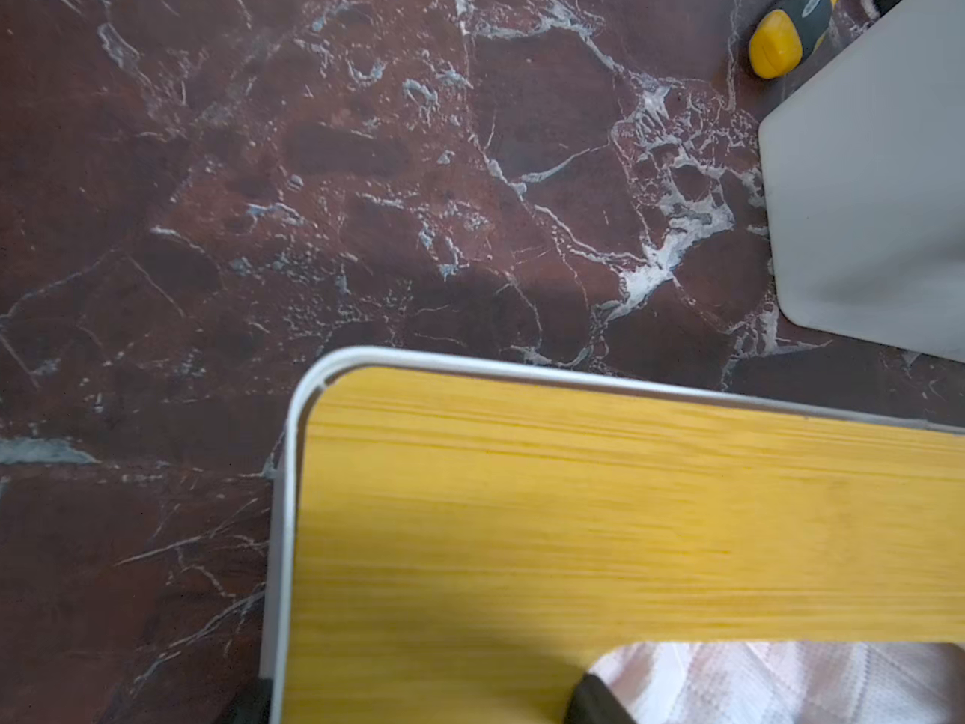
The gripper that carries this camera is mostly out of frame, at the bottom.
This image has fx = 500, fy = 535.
**Question:** find the forward offset of the white container at (951, 153) from the fingertips along the gripper's axis
A: 6 inches B: 4 inches
**Answer:** A

**Question:** left/right distance from the fingertips to the white container at (951, 153)
A: left: 9 inches B: right: 9 inches
**Answer:** B

